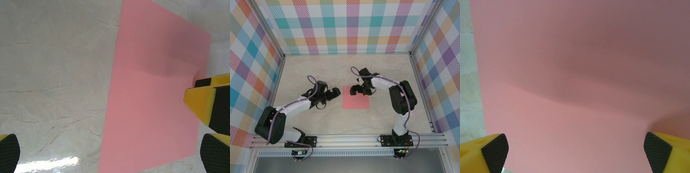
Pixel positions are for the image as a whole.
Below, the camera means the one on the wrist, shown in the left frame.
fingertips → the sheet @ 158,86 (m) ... 0.150
